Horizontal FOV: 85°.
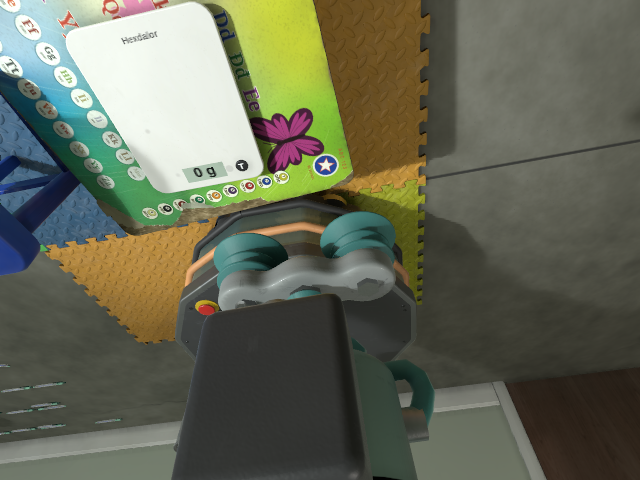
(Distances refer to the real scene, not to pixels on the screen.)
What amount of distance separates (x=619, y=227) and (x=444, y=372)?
2.946ft

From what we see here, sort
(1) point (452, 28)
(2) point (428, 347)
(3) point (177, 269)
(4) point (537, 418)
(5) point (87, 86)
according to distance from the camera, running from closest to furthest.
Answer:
(5) point (87, 86) < (1) point (452, 28) < (3) point (177, 269) < (2) point (428, 347) < (4) point (537, 418)

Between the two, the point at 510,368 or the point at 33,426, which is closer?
the point at 510,368

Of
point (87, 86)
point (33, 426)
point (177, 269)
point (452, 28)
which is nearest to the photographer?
point (87, 86)

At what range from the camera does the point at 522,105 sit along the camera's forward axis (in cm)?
73.1

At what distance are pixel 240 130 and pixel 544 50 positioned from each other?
60.2 centimetres

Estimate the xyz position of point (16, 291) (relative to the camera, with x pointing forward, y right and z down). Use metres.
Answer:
(1.055, -0.915, 0.155)

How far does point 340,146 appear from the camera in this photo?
1.656 ft

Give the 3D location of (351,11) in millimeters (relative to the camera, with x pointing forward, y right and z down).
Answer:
(593, 53, -387)

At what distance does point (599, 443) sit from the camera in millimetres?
1429

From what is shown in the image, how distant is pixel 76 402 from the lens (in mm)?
1595

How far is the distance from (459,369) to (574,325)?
0.481 metres

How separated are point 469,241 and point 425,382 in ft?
3.225

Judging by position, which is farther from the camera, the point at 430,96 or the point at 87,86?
the point at 430,96

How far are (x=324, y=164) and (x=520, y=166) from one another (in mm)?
568

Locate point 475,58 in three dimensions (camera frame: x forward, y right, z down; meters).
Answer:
(0.663, 0.295, -0.344)

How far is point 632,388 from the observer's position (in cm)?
154.6

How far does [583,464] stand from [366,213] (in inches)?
72.91

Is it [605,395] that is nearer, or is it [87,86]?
[87,86]

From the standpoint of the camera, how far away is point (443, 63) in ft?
2.188

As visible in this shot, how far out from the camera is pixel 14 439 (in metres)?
1.866

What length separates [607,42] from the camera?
65.5cm

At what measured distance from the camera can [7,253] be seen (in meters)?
0.463
